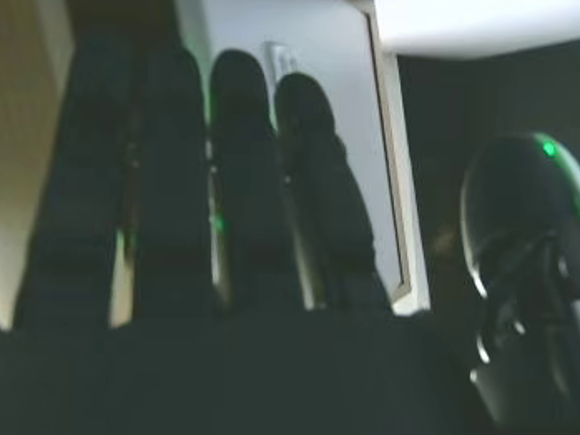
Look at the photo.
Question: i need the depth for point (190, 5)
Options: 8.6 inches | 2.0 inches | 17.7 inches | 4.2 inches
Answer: 8.6 inches

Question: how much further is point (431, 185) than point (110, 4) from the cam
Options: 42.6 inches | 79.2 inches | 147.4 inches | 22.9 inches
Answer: 22.9 inches

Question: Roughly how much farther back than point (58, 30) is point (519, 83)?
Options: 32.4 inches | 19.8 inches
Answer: 19.8 inches

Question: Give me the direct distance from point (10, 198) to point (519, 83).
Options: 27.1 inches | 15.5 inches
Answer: 27.1 inches

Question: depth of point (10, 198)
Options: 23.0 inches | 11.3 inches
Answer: 11.3 inches

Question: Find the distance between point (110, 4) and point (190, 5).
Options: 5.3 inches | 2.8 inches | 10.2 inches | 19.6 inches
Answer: 2.8 inches

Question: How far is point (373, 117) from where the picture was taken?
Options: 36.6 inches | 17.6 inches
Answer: 17.6 inches

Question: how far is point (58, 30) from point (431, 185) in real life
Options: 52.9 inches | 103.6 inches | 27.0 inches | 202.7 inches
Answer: 27.0 inches

